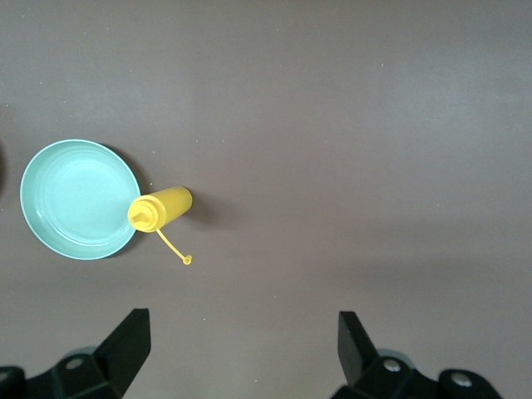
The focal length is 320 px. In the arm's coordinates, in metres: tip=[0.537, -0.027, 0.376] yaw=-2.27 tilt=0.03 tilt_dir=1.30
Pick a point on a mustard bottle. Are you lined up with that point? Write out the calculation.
Mustard bottle: pixel (161, 209)
Spot straight below the gripper: (265, 208)
Gap right in the picture ≈ -0.125 m
Gap up in the picture ≈ 0.021 m
Picture right, in the arm's axes = (cos(yaw), sin(yaw)) = (cos(-2.27), sin(-2.27)) = (-0.644, -0.765)
Picture up, in the arm's axes = (-sin(yaw), cos(yaw)) = (0.765, -0.644)
Move = gap right × picture right + gap up × picture up = -0.125 × (-0.644, -0.765) + 0.021 × (0.765, -0.644) = (0.097, 0.082) m
Target = tip + move = (0.537, -0.027) + (0.097, 0.082) = (0.634, 0.055) m
Distance to move = √(0.097² + 0.082²) = 0.127 m
Lined up (within 0.02 m)? 0.127 ≥ 0.02, so no
